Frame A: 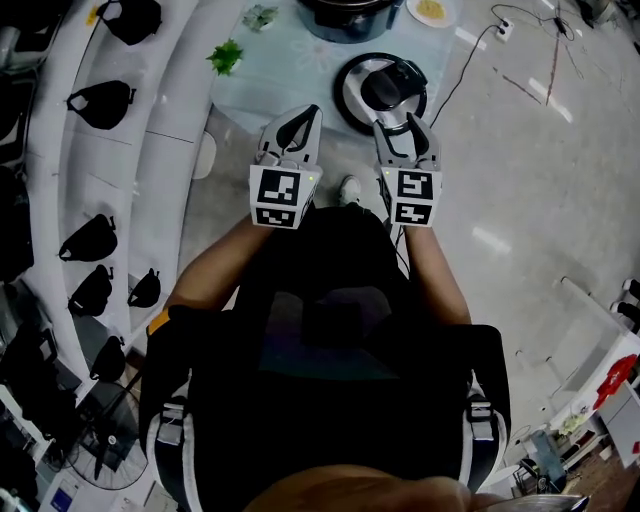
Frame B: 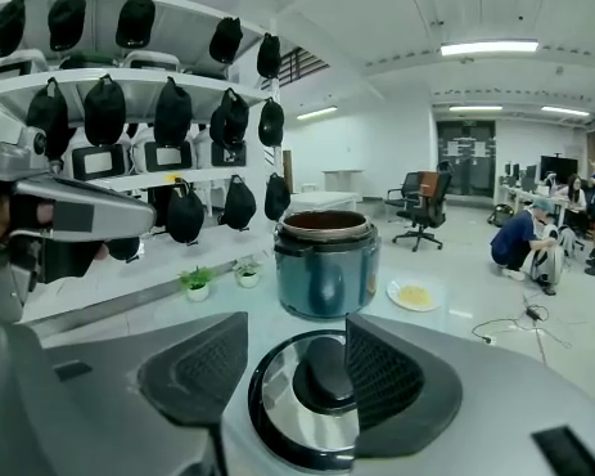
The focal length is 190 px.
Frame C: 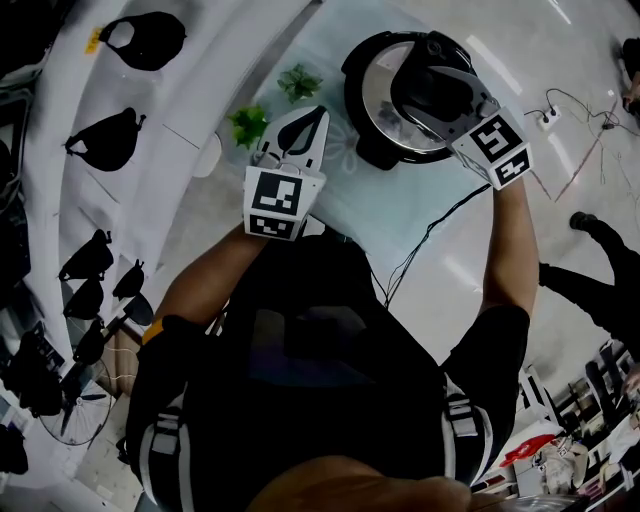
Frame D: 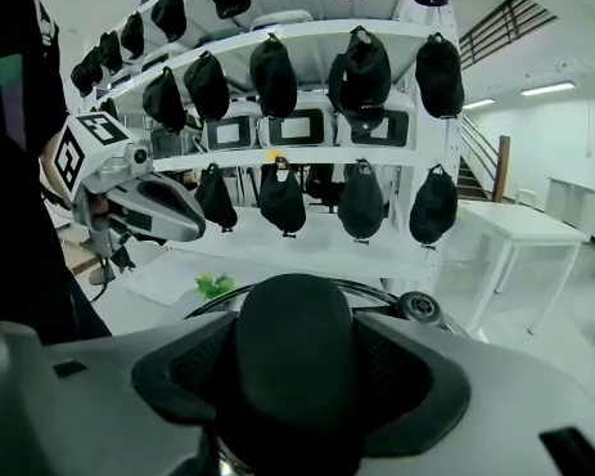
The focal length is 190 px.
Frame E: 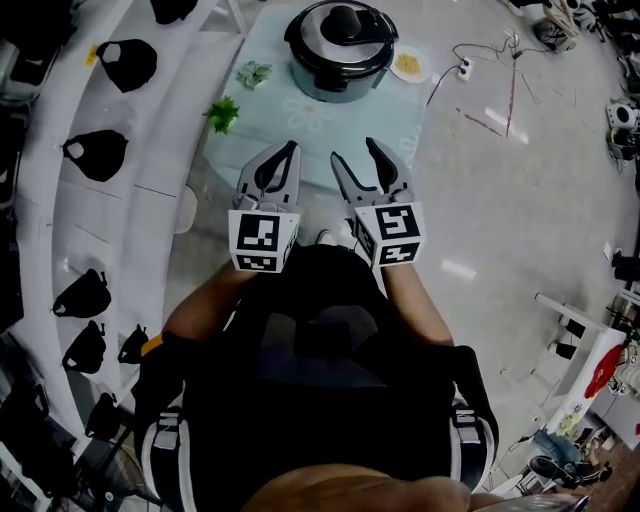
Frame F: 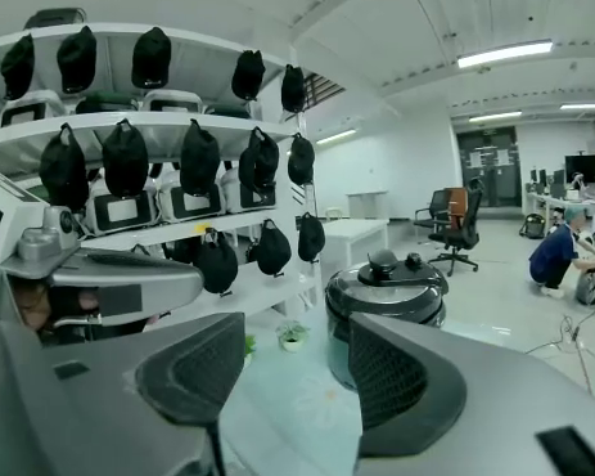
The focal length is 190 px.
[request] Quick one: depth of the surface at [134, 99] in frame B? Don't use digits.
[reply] sixty-two centimetres
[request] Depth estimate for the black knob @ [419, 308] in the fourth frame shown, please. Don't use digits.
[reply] twelve centimetres
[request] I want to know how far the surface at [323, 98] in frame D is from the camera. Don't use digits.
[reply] sixty-eight centimetres
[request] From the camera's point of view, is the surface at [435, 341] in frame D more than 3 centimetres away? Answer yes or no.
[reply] yes
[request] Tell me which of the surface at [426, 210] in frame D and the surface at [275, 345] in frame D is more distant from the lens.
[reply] the surface at [426, 210] in frame D
